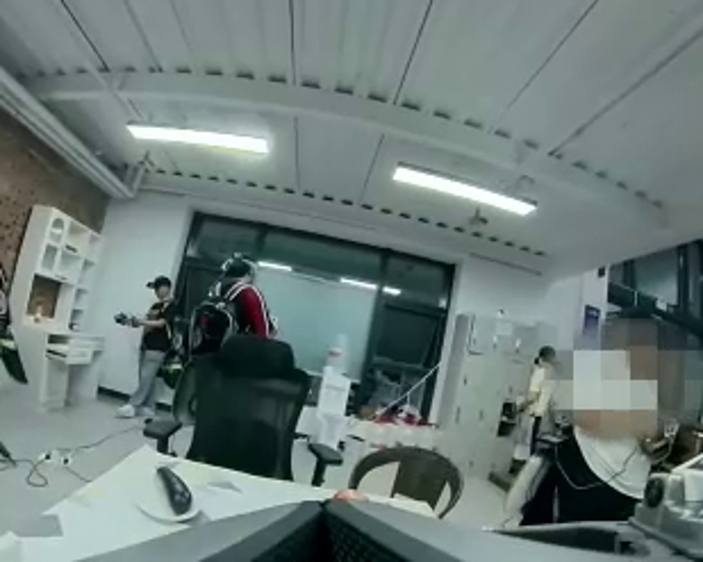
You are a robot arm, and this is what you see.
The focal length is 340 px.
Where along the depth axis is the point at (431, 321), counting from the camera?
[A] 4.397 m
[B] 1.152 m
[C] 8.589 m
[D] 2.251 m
A
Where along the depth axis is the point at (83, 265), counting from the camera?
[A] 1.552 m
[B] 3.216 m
B
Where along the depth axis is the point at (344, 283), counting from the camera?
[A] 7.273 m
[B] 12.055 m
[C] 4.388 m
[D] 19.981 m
C
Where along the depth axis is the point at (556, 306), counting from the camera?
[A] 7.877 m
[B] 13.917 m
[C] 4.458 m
C
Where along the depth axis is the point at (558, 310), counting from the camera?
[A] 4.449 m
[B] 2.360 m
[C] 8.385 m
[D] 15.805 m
A
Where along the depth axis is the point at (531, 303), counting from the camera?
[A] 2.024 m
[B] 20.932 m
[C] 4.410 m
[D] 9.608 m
C
